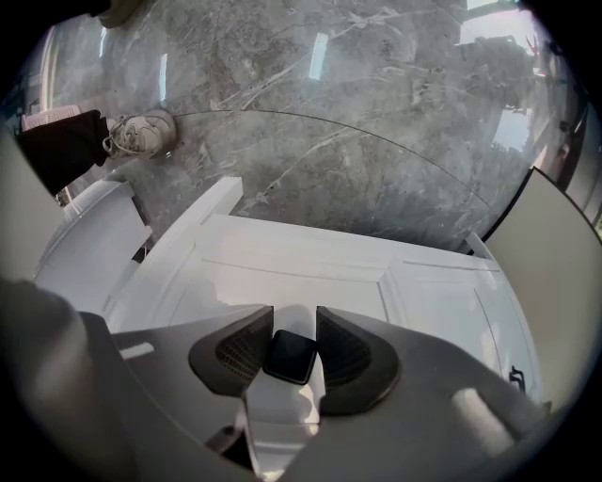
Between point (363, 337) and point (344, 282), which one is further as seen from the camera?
point (344, 282)

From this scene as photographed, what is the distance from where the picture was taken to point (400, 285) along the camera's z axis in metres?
0.170

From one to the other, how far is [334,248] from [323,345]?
0.135 metres

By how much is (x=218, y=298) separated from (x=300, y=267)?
10.2 centimetres

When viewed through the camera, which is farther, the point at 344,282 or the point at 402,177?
the point at 402,177

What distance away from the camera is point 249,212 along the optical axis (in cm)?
41.8

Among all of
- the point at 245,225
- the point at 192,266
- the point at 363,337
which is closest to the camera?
the point at 363,337

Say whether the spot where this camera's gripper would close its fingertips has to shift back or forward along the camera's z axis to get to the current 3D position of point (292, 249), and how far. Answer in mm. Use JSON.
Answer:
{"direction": "forward", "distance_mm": 87}

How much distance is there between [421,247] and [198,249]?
0.407m

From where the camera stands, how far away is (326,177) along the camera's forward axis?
331 millimetres

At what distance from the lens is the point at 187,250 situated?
0.165 metres

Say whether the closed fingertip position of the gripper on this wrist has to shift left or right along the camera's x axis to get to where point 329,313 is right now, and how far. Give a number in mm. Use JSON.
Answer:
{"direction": "right", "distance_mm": 31}

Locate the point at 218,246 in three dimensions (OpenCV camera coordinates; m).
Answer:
(-0.107, 0.013, 0.181)

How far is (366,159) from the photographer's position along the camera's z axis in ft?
0.951

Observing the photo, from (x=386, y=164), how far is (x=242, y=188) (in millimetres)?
374

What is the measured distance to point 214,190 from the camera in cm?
28.3

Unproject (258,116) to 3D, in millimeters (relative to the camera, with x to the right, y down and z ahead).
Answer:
(-82, -255, 242)

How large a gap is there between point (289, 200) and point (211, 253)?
26.2 cm

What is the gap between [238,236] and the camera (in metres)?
0.198

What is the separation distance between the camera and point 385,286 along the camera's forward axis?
0.555ft

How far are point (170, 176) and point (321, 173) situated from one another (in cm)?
45.2

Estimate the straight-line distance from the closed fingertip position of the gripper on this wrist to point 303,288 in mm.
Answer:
55

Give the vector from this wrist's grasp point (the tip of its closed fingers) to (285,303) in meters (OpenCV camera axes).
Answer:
(-0.005, 0.019, 0.039)

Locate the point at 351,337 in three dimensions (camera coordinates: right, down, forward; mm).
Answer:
(31, 57, 68)

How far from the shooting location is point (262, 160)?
1.022 ft

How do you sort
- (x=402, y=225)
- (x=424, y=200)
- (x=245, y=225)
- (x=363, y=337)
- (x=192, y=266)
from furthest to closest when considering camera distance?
(x=402, y=225)
(x=424, y=200)
(x=245, y=225)
(x=192, y=266)
(x=363, y=337)

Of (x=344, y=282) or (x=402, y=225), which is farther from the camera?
(x=402, y=225)
